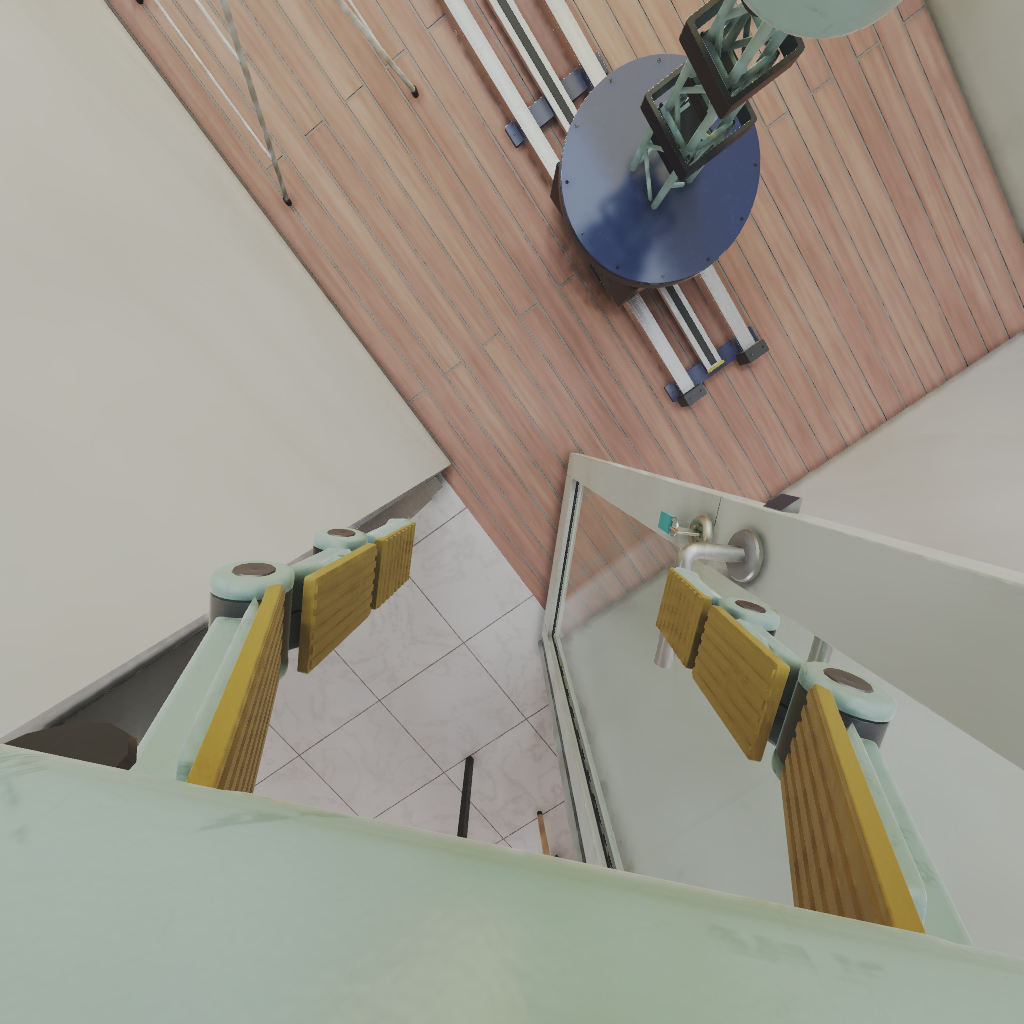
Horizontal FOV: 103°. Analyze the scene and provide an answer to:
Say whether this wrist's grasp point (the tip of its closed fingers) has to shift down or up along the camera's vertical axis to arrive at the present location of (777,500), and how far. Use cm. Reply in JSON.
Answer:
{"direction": "up", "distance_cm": 4.5}

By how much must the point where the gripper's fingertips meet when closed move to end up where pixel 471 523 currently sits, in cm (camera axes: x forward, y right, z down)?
(121.1, -15.3, 0.6)

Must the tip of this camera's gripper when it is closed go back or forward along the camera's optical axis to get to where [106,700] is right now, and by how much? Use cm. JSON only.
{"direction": "forward", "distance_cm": 3.3}

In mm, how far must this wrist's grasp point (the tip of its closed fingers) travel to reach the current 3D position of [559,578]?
1145

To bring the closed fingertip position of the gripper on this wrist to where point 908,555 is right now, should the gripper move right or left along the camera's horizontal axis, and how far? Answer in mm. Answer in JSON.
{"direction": "right", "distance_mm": 210}

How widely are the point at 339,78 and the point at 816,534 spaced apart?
1674 millimetres

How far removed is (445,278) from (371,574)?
1334 millimetres

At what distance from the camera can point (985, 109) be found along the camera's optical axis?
1173 mm

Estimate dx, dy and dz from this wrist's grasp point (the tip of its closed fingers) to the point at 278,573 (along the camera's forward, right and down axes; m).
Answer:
(-0.078, -0.080, -0.016)

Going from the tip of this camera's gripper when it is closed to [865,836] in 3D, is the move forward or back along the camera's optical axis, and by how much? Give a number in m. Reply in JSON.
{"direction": "back", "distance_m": 0.134}

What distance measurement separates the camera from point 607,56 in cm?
115.3

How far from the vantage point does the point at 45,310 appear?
27.0 centimetres

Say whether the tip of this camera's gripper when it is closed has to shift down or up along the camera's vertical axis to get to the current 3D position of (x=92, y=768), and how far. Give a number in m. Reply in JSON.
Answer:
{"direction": "up", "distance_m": 0.016}

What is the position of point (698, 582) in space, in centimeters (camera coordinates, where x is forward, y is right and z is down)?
(18.3, 8.4, 3.2)

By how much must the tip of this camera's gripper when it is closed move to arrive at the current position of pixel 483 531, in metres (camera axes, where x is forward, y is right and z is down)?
(1.218, -0.111, 0.034)

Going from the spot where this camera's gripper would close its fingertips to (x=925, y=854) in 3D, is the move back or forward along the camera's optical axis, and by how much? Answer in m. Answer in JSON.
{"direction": "back", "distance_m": 0.126}

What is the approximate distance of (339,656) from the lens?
58.82 inches

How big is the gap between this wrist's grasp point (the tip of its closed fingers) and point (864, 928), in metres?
0.171

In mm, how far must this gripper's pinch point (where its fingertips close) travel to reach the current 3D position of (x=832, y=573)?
220

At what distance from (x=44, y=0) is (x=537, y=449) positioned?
127.4 centimetres
